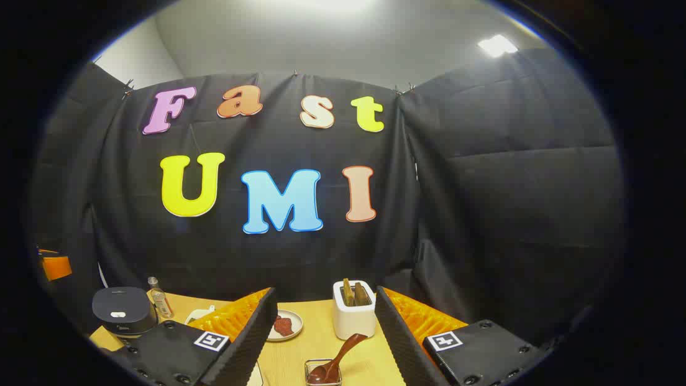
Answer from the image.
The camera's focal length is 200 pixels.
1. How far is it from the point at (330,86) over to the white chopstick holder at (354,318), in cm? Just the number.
138
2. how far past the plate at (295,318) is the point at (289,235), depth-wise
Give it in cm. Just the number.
29
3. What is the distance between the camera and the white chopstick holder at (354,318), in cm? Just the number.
47
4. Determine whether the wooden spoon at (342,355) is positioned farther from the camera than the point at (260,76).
no
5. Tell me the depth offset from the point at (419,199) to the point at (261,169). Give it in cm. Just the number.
-25
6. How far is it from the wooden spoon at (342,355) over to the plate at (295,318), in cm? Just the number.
38
